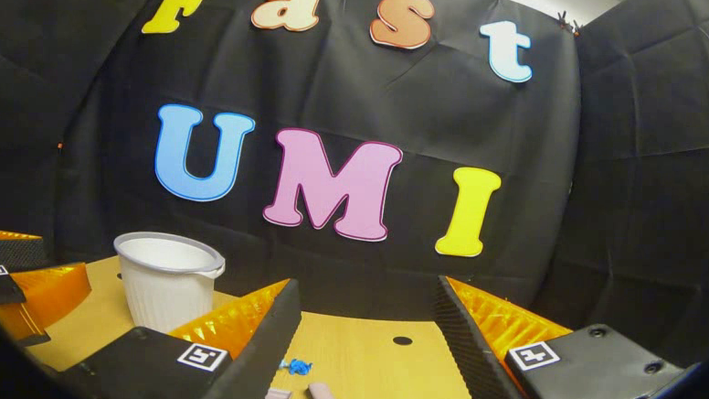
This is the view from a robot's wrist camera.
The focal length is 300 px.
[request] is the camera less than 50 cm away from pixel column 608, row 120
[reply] nope
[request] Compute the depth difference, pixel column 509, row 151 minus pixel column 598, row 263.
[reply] Relative to the camera, pixel column 509, row 151 is deeper than pixel column 598, row 263 by 20.3 cm.
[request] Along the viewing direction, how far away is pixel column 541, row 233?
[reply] Seen from the camera, pixel column 541, row 233 lies at a depth of 80.1 cm.
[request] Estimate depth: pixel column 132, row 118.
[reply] As far as I can tell, pixel column 132, row 118 is 72.3 cm from the camera.
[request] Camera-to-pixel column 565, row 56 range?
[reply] Measured from the camera, pixel column 565, row 56 is 81.3 cm away.
